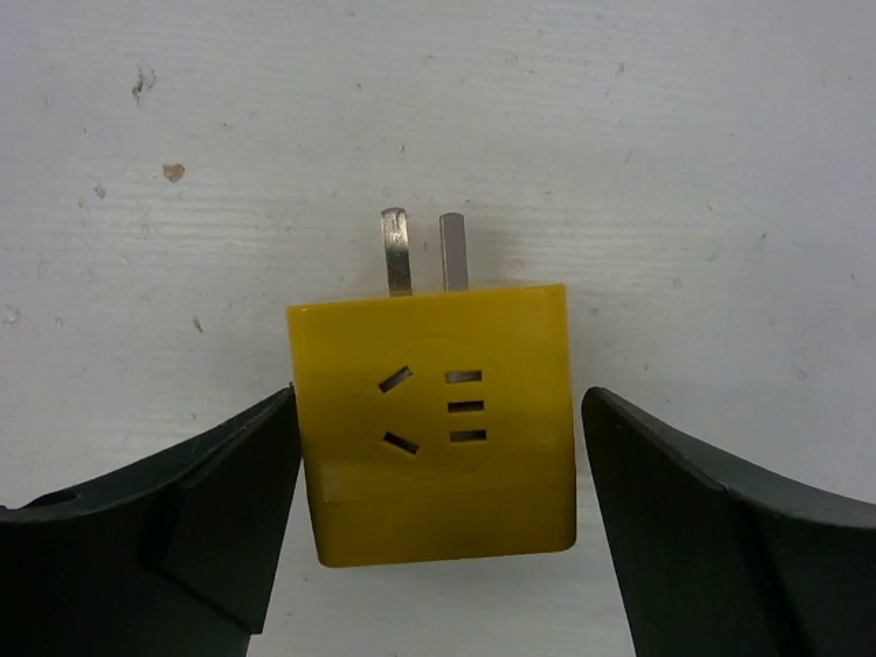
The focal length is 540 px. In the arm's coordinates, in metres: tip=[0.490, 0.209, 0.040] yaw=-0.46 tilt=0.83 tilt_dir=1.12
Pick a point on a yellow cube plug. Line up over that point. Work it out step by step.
Yellow cube plug: at (435, 396)
Where the gripper would land: (444, 401)
Offset right in the picture: about 0.000 m
Offset up in the picture: about 0.008 m
Picture right, in the arm's axes = (cos(yaw), sin(yaw)) = (cos(-0.46), sin(-0.46)) = (0.896, -0.444)
Picture up, in the arm's axes = (-sin(yaw), cos(yaw)) = (0.444, 0.896)
Move = offset right * picture right + offset up * picture up = 0.000 * (0.896, -0.444) + 0.008 * (0.444, 0.896) = (0.004, 0.007) m
New position = tip + move = (0.490, 0.209) + (0.004, 0.007) = (0.494, 0.216) m
Length of the move = sqrt(0.004^2 + 0.007^2) = 0.008 m
Already lined up (within 0.02 m)? 0.008 < 0.02, so yes
